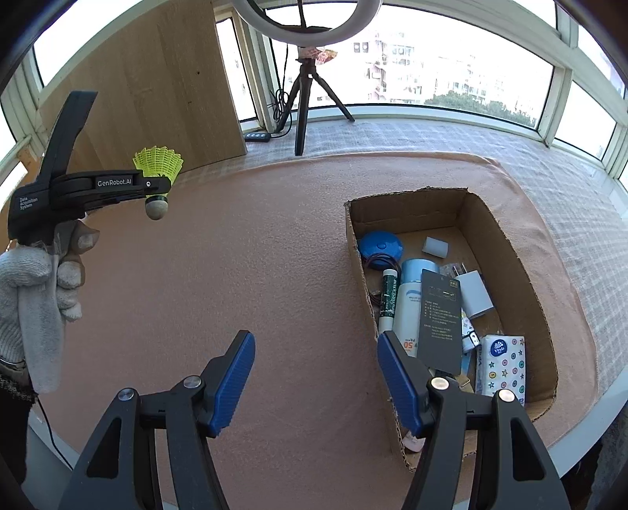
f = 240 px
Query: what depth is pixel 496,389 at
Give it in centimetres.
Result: 15.1
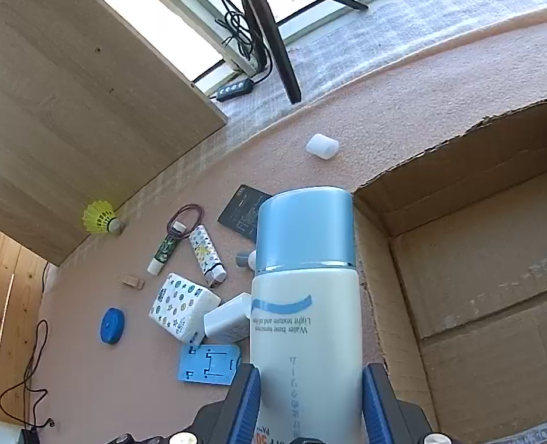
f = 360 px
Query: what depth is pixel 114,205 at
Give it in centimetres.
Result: 60.7
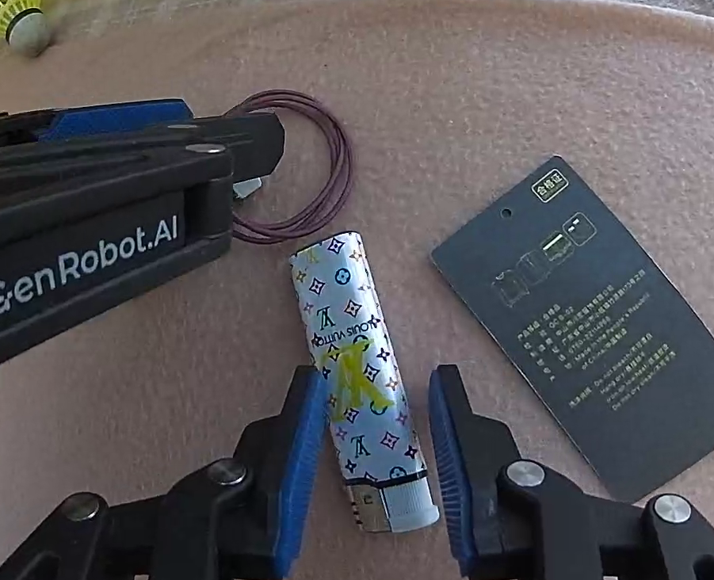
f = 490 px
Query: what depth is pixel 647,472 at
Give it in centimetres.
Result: 11.0
